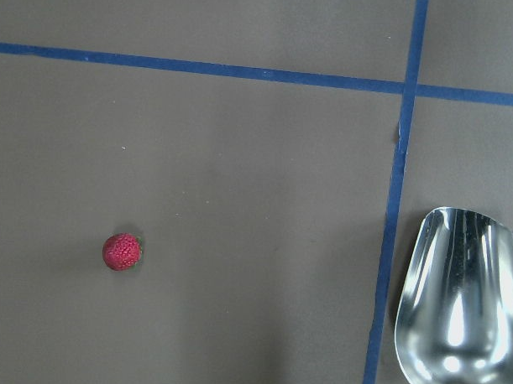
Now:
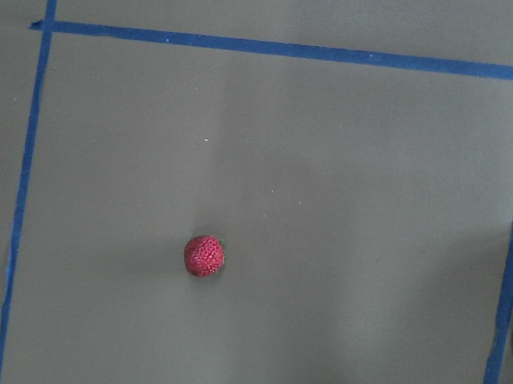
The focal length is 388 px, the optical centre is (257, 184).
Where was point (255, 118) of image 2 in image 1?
[167, 128]
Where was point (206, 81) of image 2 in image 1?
[123, 95]
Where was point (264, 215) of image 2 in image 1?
[176, 214]
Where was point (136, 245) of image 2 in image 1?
[61, 245]
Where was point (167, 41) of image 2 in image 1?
[86, 59]
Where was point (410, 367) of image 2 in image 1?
[306, 343]
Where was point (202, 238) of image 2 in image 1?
[119, 236]
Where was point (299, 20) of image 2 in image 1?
[203, 41]
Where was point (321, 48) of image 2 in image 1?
[223, 65]
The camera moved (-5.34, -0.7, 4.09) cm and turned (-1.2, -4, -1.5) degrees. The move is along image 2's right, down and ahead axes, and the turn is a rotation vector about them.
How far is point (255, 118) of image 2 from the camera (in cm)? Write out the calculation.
In image 1: (167, 128)
Lens distortion: small
Corrected for the turn = (167, 128) rotated by (1.2, 4, 1.5) degrees = (196, 119)
Parallax in x = 196 − 255 = -59 px
Pixels from centre = 196 − 257 = -61 px
Depth = (focal length × move right − pixels from centre × move ahead) ÷ parallax = (388 × (-5.34) − (-61) × 4.09) ÷ (-59) = (-2071.92 − (-249.49)) ÷ (-59) = -1822.43 ÷ (-59) = 30.9 cm
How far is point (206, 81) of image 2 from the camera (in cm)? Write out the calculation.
In image 1: (123, 95)
Lens distortion: small
Corrected for the turn = (123, 95) rotated by (1.2, 4, 1.5) degrees = (154, 85)
Parallax in x = 154 − 206 = -52 px
Pixels from centre = 154 − 257 = -103 px
Depth = (focal length × move right − pixels from centre × move ahead) ÷ parallax = (388 × (-5.34) − (-103) × 4.09) ÷ (-52) = (-2071.92 − (-421.27)) ÷ (-52) = -1650.65 ÷ (-52) = 31.7 cm
